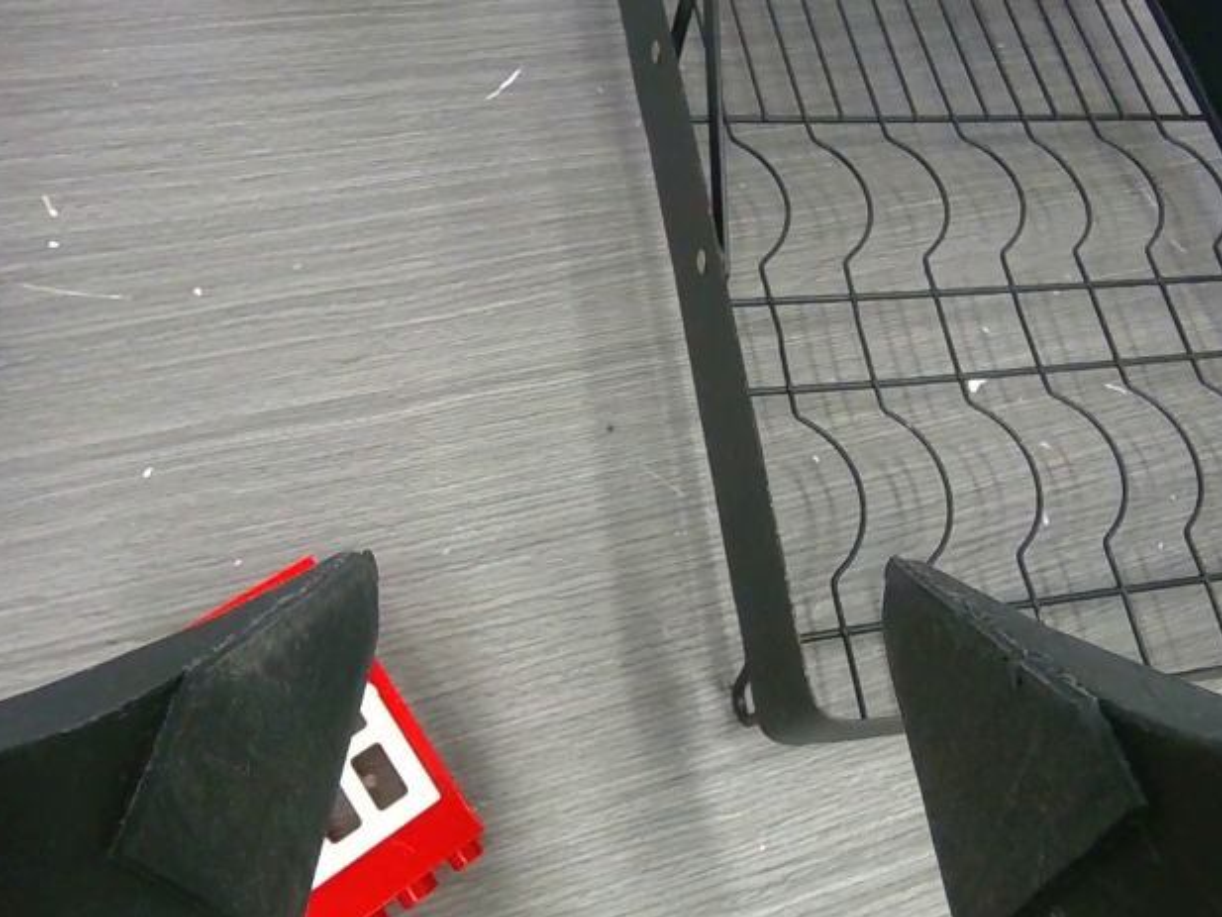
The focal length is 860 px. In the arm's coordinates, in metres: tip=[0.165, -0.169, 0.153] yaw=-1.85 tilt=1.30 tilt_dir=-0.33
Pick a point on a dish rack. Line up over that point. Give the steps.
Dish rack: pixel (1088, 361)
Going straight down, the gripper lands at: (557, 714)
Gap right in the image ~ 0.215 m
Gap up in the image ~ 0.146 m
Image right, in the arm's axes = (cos(yaw), sin(yaw)) = (cos(-1.85), sin(-1.85)) = (-0.276, -0.961)
Image up, in the arm's axes = (-sin(yaw), cos(yaw)) = (0.961, -0.276)
Move = gap right * image right + gap up * image up = 0.215 * (-0.276, -0.961) + 0.146 * (0.961, -0.276) = (0.081, -0.247) m
Target = tip + move = (0.165, -0.169) + (0.081, -0.247) = (0.246, -0.416) m
Distance to move = sqrt(0.081**2 + (-0.247)**2) = 0.260 m
Lined up before moving (within 0.02 m)? 0.260 >= 0.02, so no
